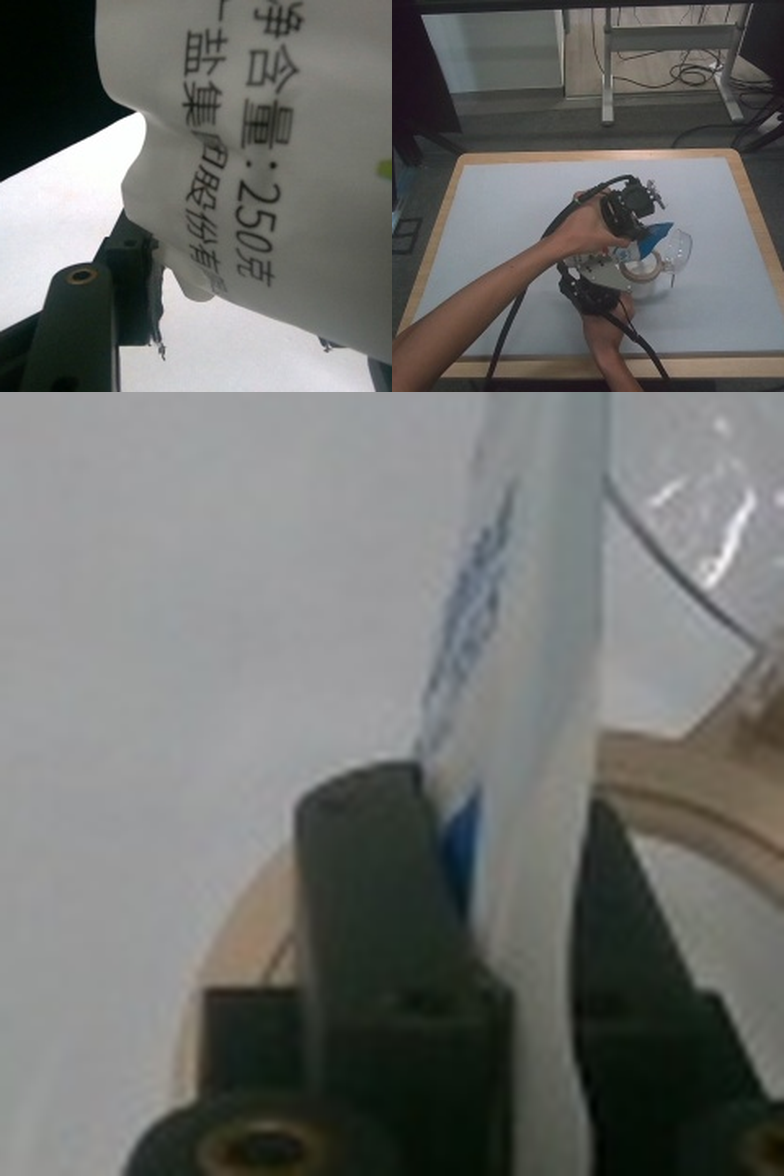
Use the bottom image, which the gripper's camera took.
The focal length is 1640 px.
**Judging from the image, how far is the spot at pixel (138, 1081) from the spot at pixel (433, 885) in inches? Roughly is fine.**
Best guess: 6 in.

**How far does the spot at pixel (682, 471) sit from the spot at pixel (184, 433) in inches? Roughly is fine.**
6 in or so.

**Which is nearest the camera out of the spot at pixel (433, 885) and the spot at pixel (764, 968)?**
It looks like the spot at pixel (433, 885) is nearer.

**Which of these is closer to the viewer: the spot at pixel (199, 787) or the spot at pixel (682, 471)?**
The spot at pixel (682, 471), by the look of it.

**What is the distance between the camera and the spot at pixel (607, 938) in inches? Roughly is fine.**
Depth: 4 in.

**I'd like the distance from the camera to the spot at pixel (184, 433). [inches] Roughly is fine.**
Close to 11 in.

